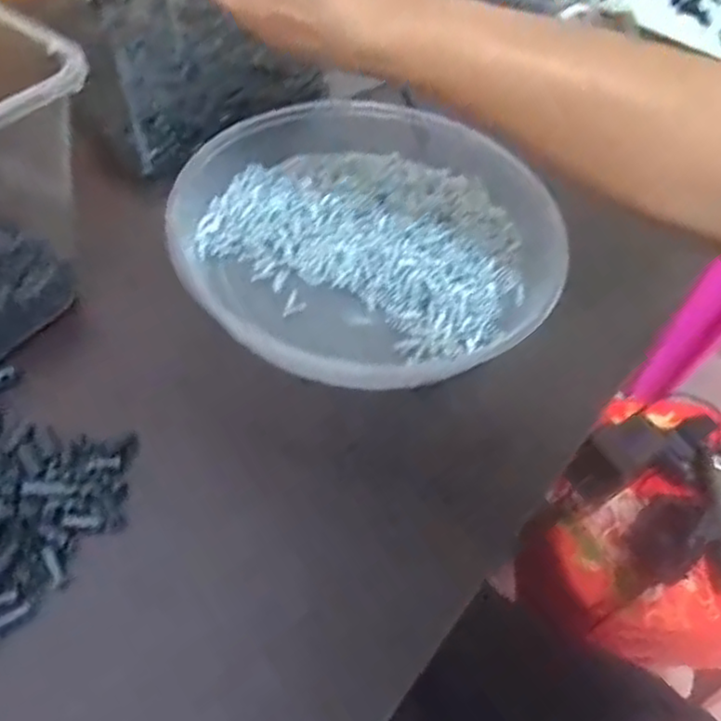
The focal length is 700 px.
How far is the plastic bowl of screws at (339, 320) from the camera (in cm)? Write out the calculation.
Opposite edges: (166, 244), (569, 244)
True size: about 25.3 cm
Size in the image = 569 - 166 = 403 px
Depth = focal length * true size / size in the image = 700 * 25.3 / 403 = 43.9 cm
